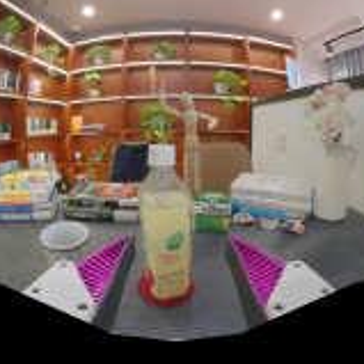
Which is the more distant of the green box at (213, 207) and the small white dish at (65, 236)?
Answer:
the green box
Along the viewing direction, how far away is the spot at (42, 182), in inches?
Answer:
19.1 inches
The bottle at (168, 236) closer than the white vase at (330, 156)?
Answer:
yes
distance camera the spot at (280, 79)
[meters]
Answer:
2.307 meters
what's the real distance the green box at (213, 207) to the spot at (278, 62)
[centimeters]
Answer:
283.9 centimeters
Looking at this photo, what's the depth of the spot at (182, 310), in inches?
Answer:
9.1 inches
